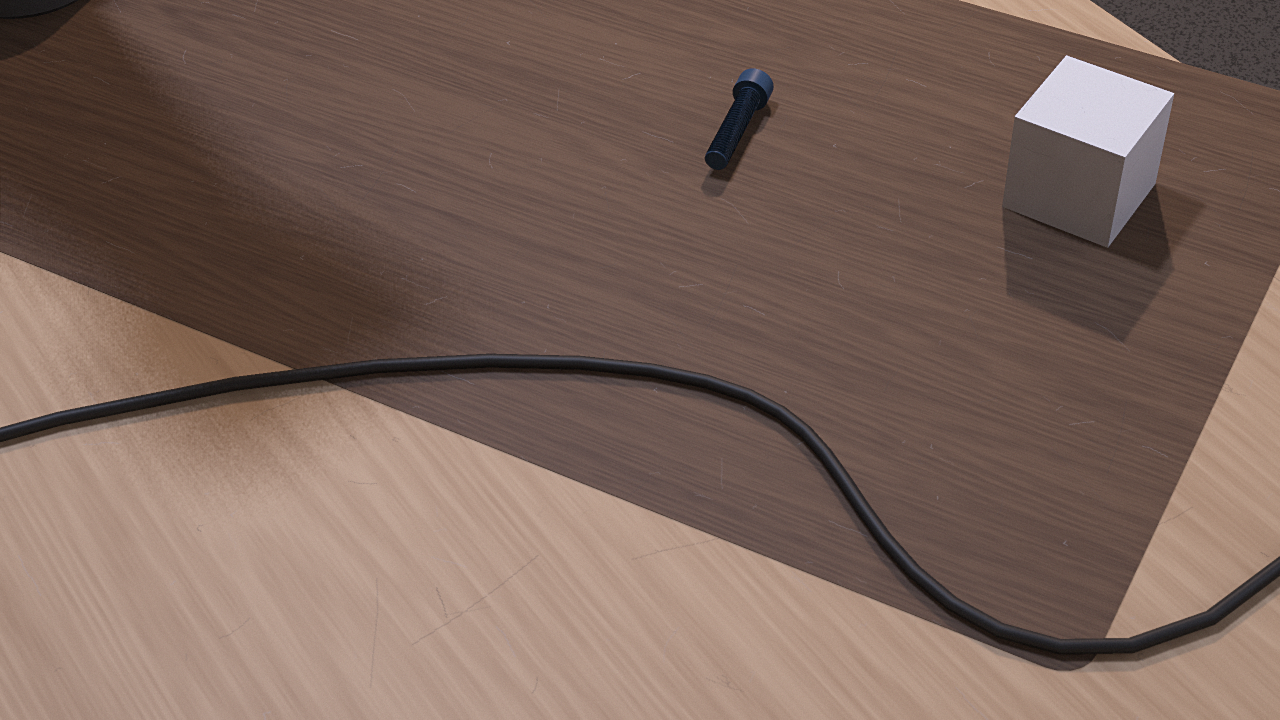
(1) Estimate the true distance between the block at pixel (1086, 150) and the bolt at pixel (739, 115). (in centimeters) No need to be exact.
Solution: Taking depth into account, the block at pixel (1086, 150) and the bolt at pixel (739, 115) are 15cm apart.
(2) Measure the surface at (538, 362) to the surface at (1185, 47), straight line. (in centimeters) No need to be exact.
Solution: The surface at (538, 362) and the surface at (1185, 47) are 158cm apart.
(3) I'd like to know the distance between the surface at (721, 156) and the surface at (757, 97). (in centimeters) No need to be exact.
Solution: The 3D distance between the surface at (721, 156) and the surface at (757, 97) comes to 4cm.
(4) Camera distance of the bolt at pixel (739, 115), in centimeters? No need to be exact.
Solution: The distance between the lens and the bolt at pixel (739, 115) is 84cm.
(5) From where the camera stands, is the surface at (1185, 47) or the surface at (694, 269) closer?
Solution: The surface at (1185, 47) and the surface at (694, 269) differ in depth, and the closer of them is the surface at (694, 269).
